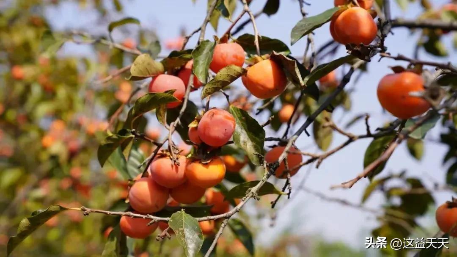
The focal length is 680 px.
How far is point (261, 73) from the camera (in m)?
0.721
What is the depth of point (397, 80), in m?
0.658
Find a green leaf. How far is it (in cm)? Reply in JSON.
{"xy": [32, 226], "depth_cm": 74.6}
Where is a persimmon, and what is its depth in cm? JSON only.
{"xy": [401, 95], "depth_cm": 64.9}
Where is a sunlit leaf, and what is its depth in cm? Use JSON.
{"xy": [248, 134], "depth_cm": 74.2}
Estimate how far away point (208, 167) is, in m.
0.723
